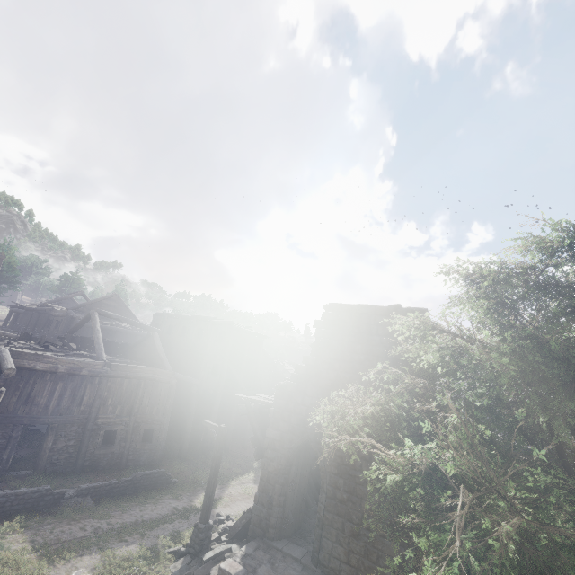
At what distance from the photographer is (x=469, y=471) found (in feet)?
10.4

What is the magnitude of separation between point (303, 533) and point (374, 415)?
9.91 meters

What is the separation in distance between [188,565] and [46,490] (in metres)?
6.80

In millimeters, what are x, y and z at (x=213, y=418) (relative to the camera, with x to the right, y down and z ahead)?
(-6103, 10763, 23672)

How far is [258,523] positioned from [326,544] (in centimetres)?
294

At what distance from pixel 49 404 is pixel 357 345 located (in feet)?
52.4

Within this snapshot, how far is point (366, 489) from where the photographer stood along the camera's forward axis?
10242 mm

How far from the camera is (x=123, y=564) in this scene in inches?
387

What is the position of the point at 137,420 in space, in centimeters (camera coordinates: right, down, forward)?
(-961, 851, 1847)

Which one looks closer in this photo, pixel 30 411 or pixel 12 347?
pixel 30 411

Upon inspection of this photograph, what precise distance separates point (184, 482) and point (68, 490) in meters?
6.40

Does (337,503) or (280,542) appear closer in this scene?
(337,503)

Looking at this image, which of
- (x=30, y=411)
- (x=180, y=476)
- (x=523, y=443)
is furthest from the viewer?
(x=180, y=476)

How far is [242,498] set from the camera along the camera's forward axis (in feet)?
55.5

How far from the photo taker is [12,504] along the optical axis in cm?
1109

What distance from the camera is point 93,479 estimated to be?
15375 millimetres

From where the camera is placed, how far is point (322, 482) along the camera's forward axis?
36.0 ft

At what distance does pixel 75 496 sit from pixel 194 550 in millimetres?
6157

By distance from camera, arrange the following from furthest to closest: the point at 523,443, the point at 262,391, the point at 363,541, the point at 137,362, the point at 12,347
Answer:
1. the point at 262,391
2. the point at 137,362
3. the point at 12,347
4. the point at 363,541
5. the point at 523,443

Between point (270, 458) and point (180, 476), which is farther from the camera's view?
point (180, 476)

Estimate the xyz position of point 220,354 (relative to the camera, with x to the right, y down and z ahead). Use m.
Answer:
(-5.75, 5.75, 24.72)

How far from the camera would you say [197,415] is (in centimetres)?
2503

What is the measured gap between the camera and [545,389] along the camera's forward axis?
4.25 meters
